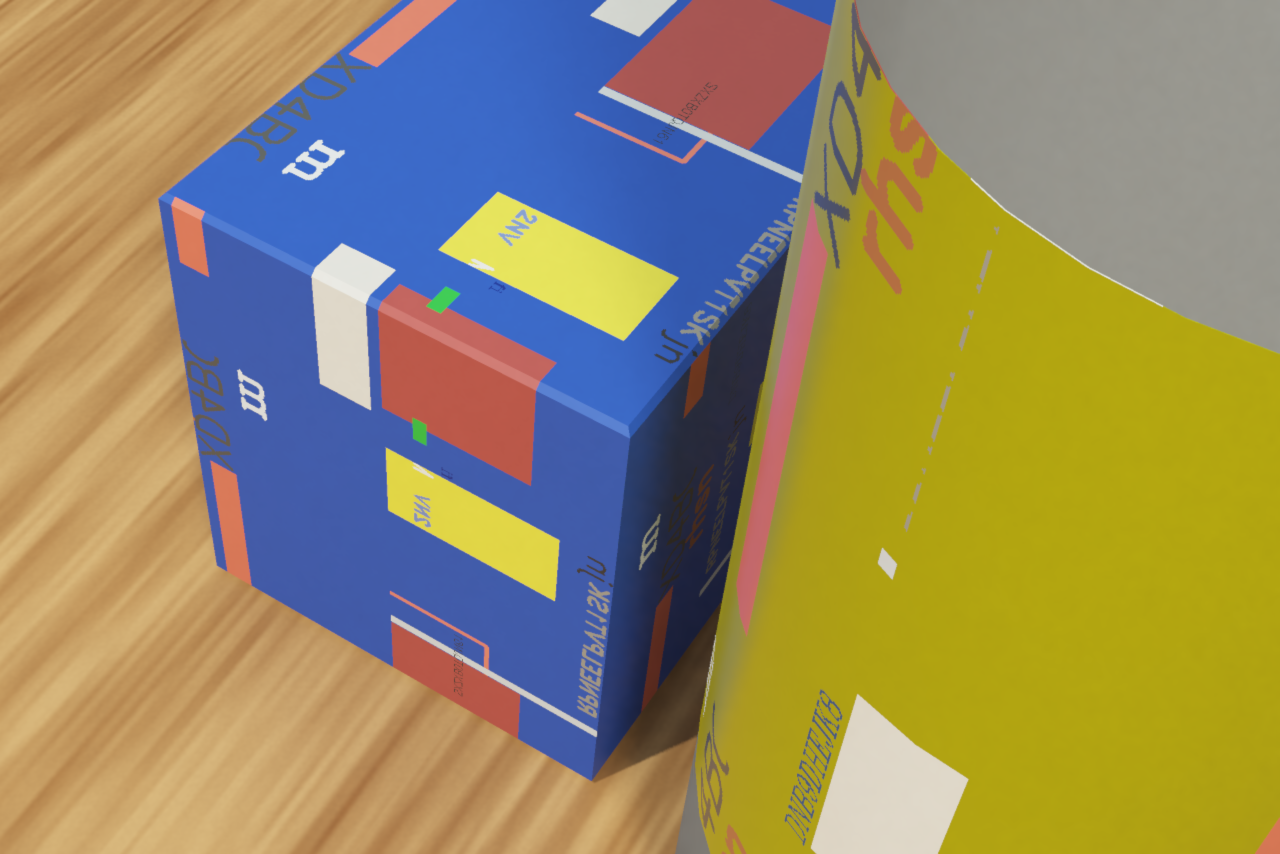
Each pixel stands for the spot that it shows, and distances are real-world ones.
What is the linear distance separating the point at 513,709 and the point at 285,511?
0.042 meters

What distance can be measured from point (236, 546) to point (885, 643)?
141 millimetres

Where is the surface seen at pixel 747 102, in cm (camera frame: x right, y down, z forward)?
(1.4, -4.2, 24.0)

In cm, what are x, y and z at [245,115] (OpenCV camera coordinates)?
(-7.4, -5.8, 34.5)

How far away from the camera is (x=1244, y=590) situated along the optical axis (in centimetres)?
12.5

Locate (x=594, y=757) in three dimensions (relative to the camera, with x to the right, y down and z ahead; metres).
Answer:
(-0.006, 0.045, 0.252)

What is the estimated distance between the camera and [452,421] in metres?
0.218

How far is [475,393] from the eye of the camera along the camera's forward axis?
0.694 ft

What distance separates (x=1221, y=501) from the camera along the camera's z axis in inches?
4.70

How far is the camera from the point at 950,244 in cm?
12.2

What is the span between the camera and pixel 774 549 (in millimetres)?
166

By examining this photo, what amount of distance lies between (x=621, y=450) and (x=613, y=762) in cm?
7.2

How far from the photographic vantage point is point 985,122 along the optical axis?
115 millimetres

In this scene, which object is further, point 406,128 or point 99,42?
point 99,42

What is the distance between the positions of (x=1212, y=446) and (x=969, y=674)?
3.5 centimetres

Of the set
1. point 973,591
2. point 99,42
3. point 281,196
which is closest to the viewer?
point 973,591

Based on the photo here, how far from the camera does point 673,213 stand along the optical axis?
0.225 m

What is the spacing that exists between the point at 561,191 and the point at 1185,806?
0.371 feet

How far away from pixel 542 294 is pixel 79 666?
0.323 ft

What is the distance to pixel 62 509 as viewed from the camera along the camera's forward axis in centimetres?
28.2

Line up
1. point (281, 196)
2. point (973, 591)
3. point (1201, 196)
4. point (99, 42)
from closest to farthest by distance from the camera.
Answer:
point (1201, 196)
point (973, 591)
point (281, 196)
point (99, 42)

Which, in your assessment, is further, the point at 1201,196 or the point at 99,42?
the point at 99,42

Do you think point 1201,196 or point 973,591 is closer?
point 1201,196
